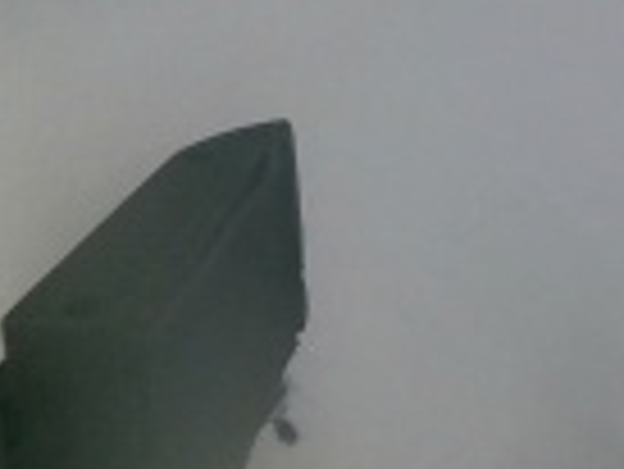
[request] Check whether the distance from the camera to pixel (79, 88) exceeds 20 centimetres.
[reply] yes
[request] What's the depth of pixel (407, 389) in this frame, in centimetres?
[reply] 18.2 centimetres
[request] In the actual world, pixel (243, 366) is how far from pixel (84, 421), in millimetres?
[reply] 17 millimetres
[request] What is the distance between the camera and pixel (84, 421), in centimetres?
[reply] 7.3 centimetres
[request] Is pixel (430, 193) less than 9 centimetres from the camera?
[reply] no
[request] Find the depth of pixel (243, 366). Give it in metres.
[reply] 0.087 metres
